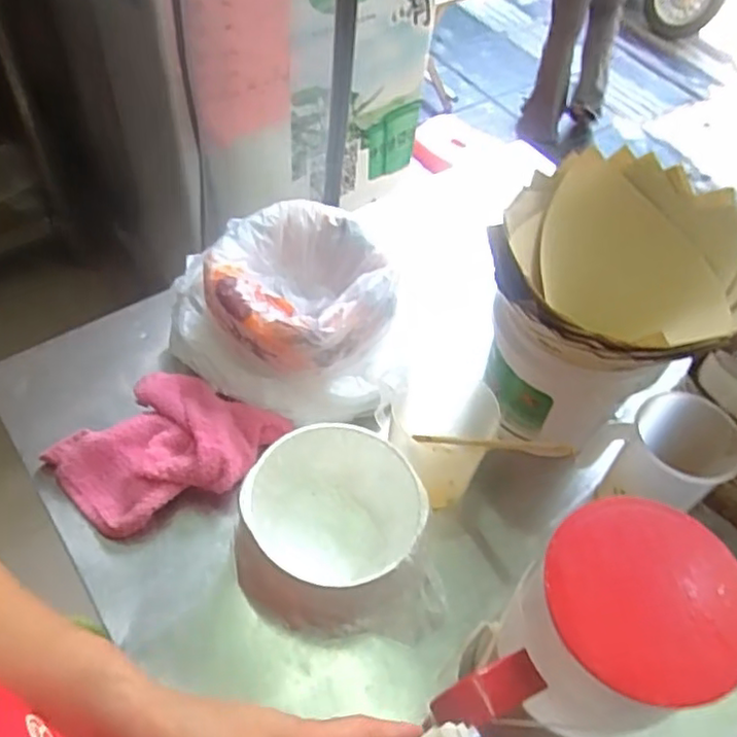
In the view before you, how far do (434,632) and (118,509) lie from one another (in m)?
0.311

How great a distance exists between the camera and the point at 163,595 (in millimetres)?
604

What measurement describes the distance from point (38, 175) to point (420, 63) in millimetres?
976

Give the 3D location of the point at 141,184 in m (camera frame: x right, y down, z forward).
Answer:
(-0.519, -0.418, 1.564)

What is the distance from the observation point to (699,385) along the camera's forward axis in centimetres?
62.2

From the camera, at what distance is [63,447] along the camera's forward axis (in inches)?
25.69

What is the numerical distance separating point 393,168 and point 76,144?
733 mm

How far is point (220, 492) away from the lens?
643mm

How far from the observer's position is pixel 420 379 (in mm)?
1430

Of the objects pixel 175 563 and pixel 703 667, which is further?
pixel 175 563

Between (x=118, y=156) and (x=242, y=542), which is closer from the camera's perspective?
(x=242, y=542)

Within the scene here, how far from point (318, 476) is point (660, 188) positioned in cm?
39.2

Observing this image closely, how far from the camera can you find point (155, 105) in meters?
1.313

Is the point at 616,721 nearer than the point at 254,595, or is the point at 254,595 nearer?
the point at 616,721

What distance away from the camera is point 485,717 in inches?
15.23

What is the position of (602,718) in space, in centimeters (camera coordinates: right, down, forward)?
(14.1, 21.2, 40.7)

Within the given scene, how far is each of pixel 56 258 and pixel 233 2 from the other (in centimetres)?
94.5

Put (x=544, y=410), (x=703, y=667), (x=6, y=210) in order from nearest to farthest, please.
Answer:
(x=703, y=667) < (x=544, y=410) < (x=6, y=210)

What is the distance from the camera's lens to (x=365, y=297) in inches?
25.87

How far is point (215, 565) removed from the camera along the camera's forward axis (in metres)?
0.618

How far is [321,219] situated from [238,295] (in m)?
0.147

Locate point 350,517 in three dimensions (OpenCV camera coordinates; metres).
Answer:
(-0.018, 0.143, 0.650)

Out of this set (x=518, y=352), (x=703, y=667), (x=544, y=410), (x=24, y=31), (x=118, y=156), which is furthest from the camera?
(x=118, y=156)
